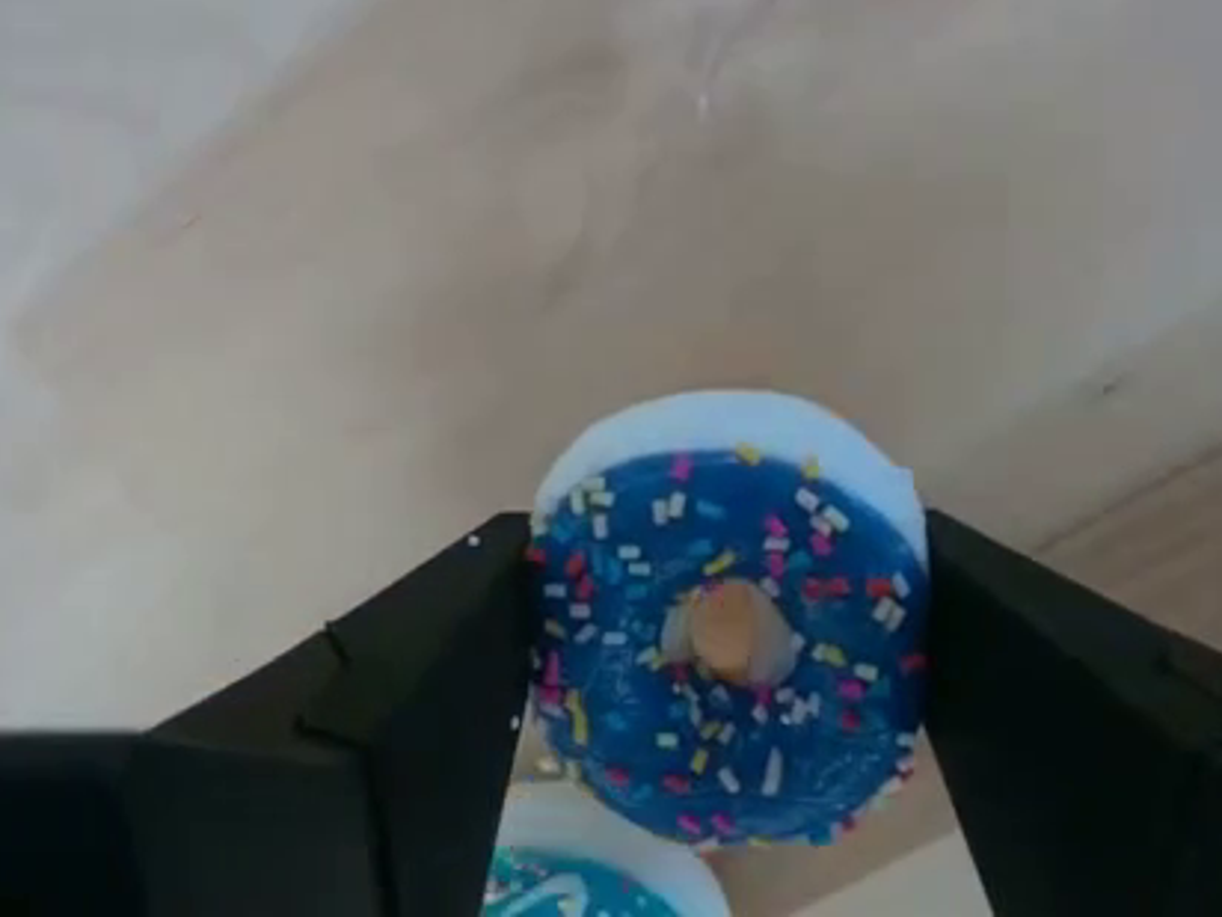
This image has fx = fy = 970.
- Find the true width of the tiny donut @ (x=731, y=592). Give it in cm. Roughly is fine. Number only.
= 4
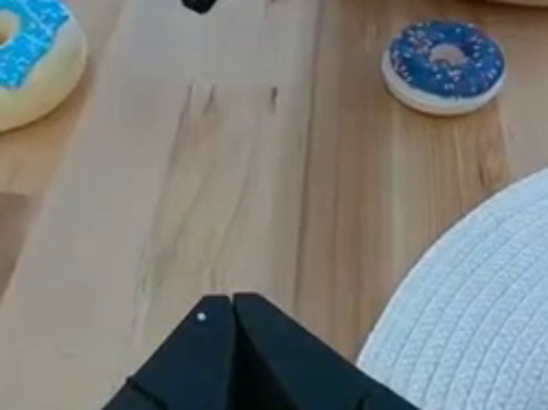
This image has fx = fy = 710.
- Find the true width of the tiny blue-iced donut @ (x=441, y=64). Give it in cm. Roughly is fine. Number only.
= 5
